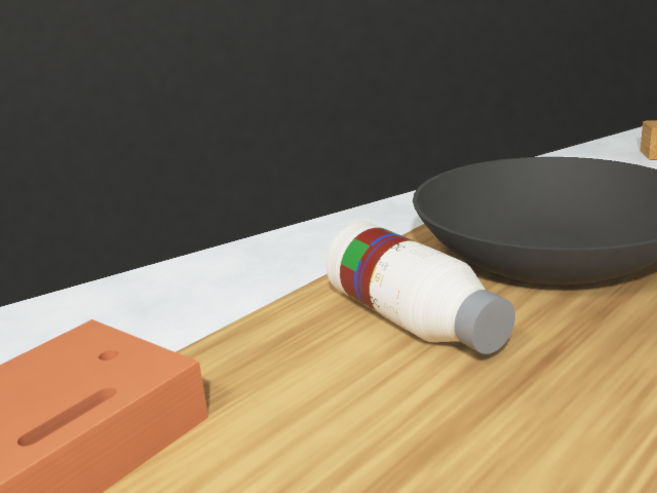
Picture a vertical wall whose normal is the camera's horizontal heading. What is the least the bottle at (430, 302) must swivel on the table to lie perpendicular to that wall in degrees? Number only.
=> 32
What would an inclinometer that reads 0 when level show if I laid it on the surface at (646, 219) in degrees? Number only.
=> 40
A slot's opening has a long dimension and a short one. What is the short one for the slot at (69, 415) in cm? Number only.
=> 0.9
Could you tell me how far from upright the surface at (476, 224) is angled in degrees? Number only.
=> 56
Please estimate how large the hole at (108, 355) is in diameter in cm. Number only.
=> 0.9
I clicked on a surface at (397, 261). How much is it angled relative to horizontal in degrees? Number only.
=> 32
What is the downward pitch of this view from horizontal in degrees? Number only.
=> 22
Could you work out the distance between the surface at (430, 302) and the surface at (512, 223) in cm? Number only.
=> 19.0
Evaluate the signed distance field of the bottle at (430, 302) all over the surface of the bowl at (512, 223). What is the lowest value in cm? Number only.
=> 1.7
